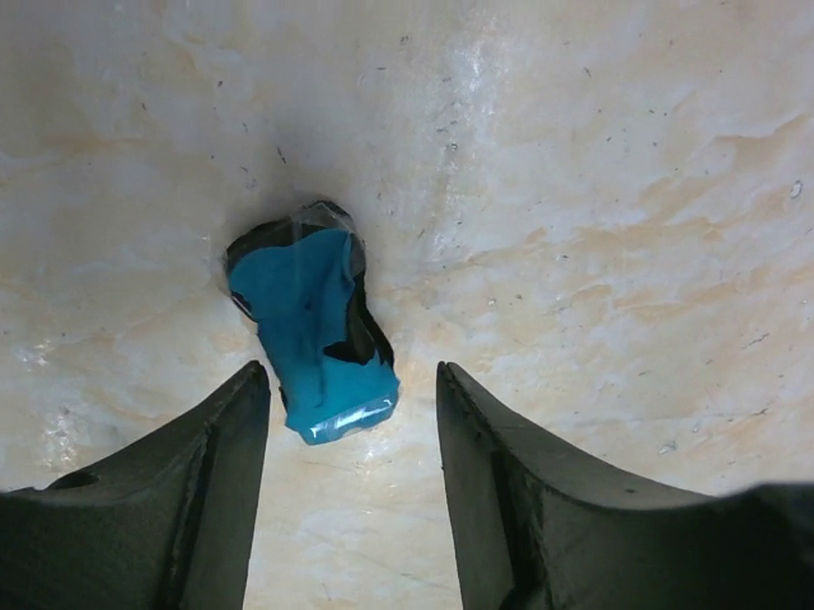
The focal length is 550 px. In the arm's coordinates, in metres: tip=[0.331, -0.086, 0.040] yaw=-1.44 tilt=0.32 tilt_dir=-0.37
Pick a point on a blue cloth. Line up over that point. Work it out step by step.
Blue cloth: pixel (293, 280)
Going straight down, the gripper lands at: (351, 370)
Error right in the image ≈ -0.014 m
Error up in the image ≈ 0.025 m
Image right, in the arm's axes = (cos(yaw), sin(yaw)) = (cos(-1.44), sin(-1.44)) = (0.130, -0.991)
Image up, in the arm's axes = (-sin(yaw), cos(yaw)) = (0.991, 0.130)
Move = error right × image right + error up × image up = -0.014 × (0.130, -0.991) + 0.025 × (0.991, 0.130) = (0.023, 0.017) m
Target = tip + move = (0.331, -0.086) + (0.023, 0.017) = (0.354, -0.069) m
Distance to move = √(0.023² + 0.017²) = 0.029 m
Already lined up (within 0.02 m)? 0.029 ≥ 0.02, so no
